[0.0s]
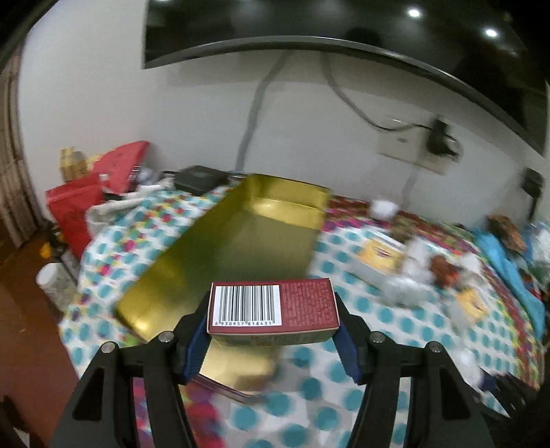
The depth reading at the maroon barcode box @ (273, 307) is 3.8 inches.
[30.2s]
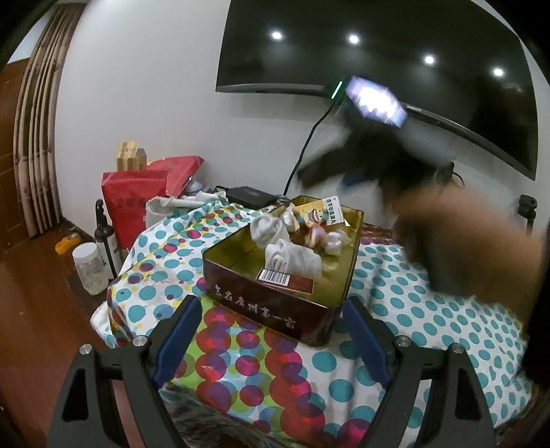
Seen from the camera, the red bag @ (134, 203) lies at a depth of 15.8 inches.
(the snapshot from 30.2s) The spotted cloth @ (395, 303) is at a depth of 10.0 inches.
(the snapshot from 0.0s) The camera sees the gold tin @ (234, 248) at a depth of 12.0 inches.
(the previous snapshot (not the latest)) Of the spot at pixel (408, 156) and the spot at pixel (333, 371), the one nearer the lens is the spot at pixel (333, 371).
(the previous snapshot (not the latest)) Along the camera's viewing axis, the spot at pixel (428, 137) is 12.0 inches out.
